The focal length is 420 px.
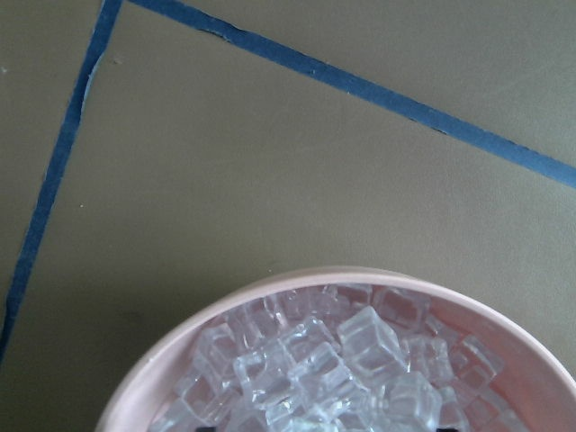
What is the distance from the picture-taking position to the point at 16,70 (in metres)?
0.232

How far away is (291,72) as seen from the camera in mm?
228

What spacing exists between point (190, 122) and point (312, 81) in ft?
0.235

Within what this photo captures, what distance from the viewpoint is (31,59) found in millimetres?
230

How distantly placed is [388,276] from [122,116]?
0.174 metres

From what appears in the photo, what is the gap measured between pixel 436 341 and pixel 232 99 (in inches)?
6.36

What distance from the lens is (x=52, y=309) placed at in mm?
251

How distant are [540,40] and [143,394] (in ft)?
0.868

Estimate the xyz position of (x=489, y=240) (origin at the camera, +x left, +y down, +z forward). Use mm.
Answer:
(-115, 15, 238)

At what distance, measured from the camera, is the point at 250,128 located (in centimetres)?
23.3

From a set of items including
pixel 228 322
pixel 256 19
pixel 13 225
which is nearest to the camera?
pixel 228 322

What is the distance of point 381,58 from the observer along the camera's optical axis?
0.739 feet

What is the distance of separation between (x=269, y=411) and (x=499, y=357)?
0.355 feet

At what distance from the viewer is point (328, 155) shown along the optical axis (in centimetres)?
23.4

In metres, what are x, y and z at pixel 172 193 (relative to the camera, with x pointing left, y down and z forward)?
(0.067, -0.012, 0.239)

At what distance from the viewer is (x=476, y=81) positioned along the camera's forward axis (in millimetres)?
226

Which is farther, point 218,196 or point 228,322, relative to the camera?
point 218,196

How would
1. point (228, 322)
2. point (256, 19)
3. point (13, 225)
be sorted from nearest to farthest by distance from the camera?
1. point (228, 322)
2. point (256, 19)
3. point (13, 225)

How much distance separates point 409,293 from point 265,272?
0.086 metres

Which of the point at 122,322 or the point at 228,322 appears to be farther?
the point at 122,322

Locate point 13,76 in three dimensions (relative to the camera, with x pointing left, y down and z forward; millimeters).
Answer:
(154, -77, 232)

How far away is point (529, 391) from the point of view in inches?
7.10
